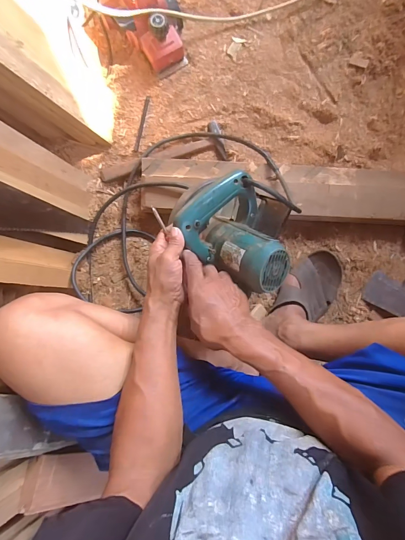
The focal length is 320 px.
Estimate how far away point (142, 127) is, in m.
0.709
